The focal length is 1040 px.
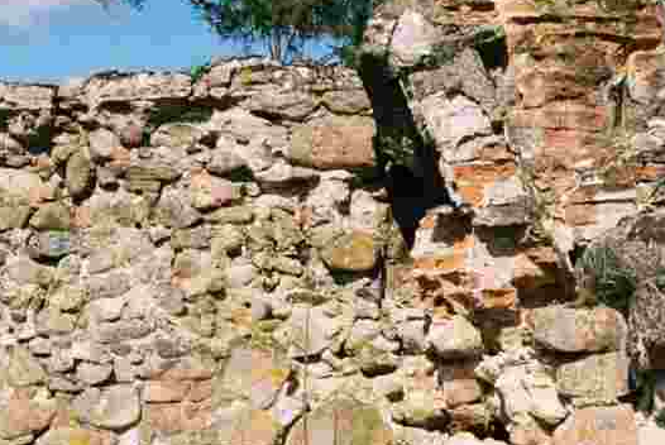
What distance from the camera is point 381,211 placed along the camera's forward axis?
623 cm

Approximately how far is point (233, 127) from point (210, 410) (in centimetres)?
167

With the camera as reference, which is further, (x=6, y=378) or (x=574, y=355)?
(x=6, y=378)

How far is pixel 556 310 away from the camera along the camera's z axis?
542 cm

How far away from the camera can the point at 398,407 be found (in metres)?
5.93

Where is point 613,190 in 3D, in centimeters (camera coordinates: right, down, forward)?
(152, -18, 555)

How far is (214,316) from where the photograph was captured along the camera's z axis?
20.1 ft

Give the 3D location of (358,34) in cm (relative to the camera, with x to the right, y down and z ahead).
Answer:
(35, -244, 1378)

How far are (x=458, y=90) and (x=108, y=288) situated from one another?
237 centimetres

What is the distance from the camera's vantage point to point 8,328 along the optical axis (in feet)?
21.1

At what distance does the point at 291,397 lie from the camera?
596 cm

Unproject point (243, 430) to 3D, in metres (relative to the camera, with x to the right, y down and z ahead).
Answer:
(-0.50, 1.18, 5.88)

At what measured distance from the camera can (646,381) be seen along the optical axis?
17.2 feet

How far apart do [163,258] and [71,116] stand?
109 cm

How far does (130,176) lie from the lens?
6.37 m

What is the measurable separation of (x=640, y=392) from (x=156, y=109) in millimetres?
3256

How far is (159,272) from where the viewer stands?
6.23 m

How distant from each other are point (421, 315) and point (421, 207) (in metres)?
0.72

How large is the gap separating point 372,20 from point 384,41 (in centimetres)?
22
